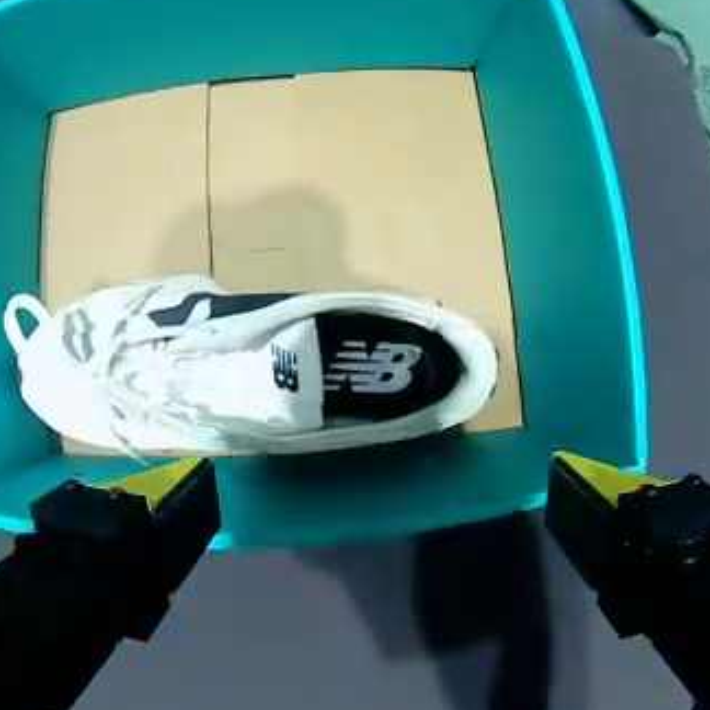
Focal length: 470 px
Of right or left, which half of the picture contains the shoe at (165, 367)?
left
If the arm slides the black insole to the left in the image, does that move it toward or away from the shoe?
toward
